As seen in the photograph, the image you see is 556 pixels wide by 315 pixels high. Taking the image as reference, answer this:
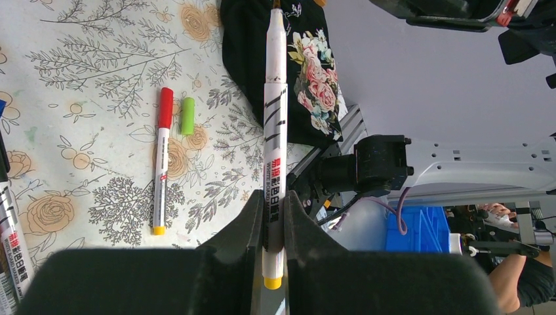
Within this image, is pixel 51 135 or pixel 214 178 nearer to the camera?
pixel 51 135

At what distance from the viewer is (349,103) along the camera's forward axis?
74.9cm

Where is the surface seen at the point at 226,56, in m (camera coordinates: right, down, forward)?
(-0.068, -0.133, 0.362)

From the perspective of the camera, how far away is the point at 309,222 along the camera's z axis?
0.10 metres

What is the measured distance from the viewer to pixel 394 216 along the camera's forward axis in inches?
30.62

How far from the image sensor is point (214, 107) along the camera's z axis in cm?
33.9

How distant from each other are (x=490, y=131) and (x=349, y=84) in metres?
0.34

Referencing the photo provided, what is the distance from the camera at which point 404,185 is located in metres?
0.41

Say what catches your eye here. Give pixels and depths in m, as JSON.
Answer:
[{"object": "green cap", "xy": [187, 115], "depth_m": 0.295}, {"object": "white pen", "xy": [275, 118], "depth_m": 0.117}, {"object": "red-capped pen", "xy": [161, 164], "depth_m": 0.261}]

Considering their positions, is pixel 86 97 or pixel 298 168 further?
pixel 298 168

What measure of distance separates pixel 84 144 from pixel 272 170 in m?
0.18

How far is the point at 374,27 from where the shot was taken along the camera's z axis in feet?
2.10

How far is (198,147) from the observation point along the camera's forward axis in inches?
12.18

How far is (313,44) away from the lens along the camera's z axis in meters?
0.53

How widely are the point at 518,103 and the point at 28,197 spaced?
0.80 metres

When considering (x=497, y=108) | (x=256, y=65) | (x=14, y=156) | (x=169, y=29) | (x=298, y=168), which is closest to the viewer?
(x=14, y=156)

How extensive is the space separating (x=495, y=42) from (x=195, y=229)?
0.66 metres

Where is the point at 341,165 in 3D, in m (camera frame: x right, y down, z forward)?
(0.103, 0.010, 0.464)
